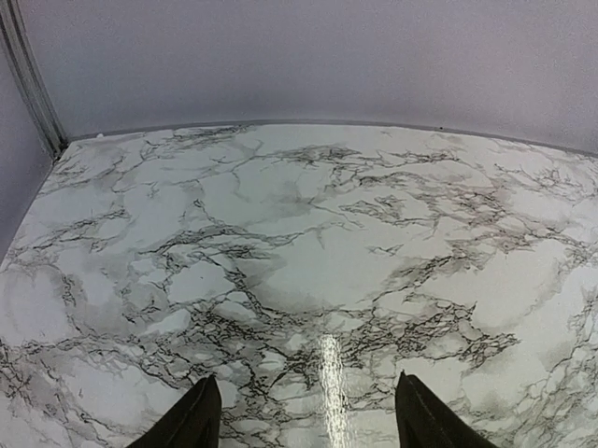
Query: From the camera's viewpoint, is point 537,135 closer in than point 66,340? Return a boolean.
Result: False
